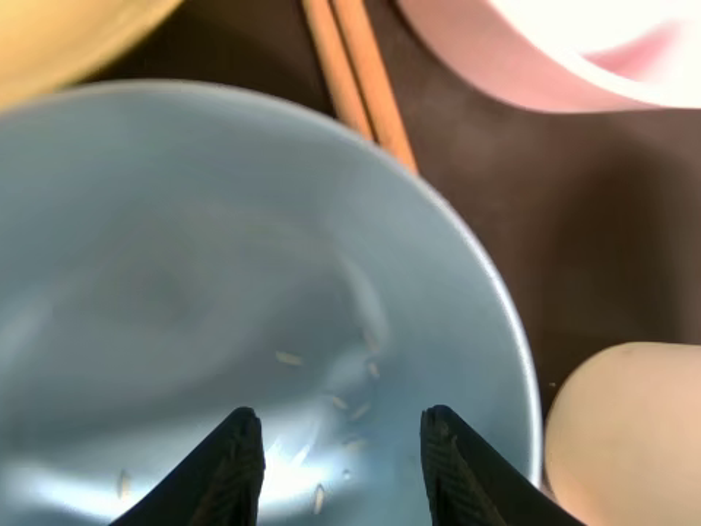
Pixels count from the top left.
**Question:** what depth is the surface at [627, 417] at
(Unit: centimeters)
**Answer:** 10.7 cm

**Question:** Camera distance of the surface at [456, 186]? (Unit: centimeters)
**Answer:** 12.8 cm

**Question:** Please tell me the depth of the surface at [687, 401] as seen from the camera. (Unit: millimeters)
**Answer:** 98 mm

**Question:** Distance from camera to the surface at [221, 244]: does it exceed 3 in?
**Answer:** yes

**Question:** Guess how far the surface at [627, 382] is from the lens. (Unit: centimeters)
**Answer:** 11.5 cm

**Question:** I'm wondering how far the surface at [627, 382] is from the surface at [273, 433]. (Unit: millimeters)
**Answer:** 87 mm

